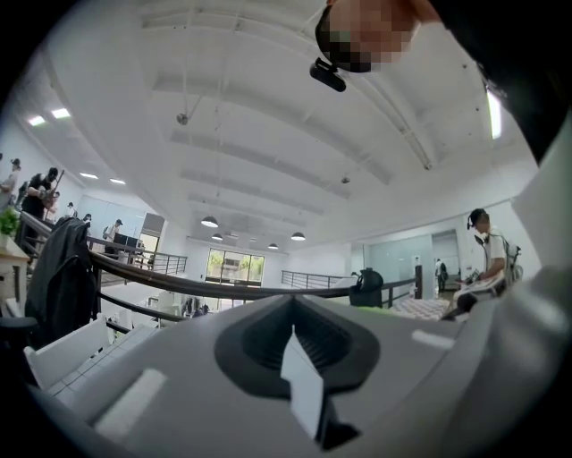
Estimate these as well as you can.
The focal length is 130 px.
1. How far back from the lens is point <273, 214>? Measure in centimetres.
579.9 centimetres.
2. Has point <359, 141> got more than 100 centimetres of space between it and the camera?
Yes.
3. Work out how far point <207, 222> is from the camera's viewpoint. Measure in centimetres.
343.9 centimetres.
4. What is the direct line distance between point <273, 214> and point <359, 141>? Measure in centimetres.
424.7 centimetres.
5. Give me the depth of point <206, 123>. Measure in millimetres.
2139 millimetres.
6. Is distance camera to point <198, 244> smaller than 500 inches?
Yes.
